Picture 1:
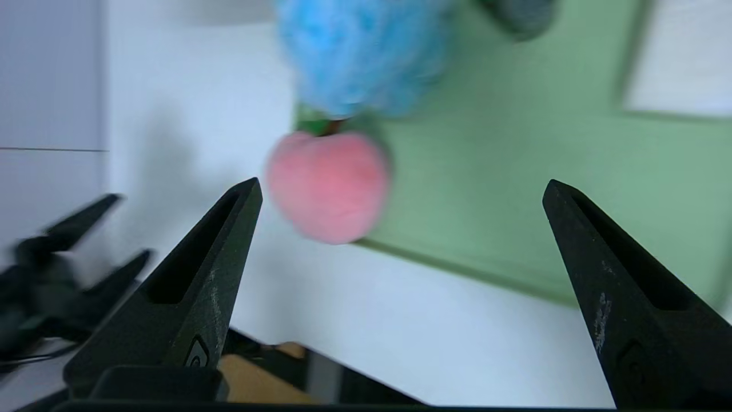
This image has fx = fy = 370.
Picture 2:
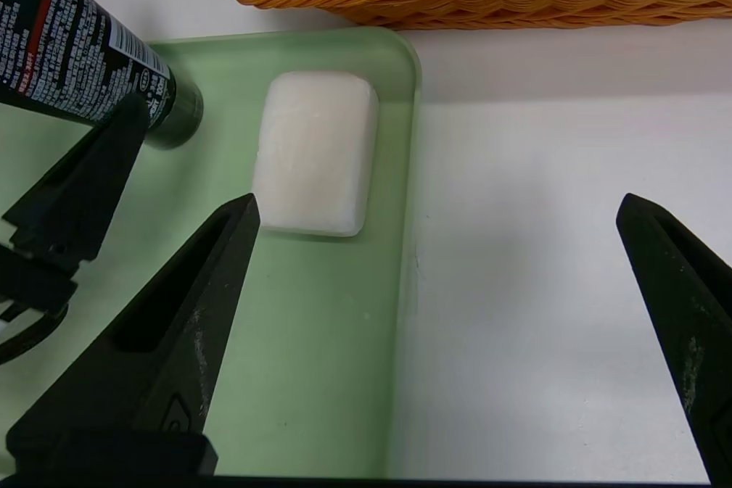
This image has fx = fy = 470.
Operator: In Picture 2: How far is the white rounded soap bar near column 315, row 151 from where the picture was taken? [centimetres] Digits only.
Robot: 23.9
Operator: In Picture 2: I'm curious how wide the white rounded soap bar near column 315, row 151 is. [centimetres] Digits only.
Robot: 6.0
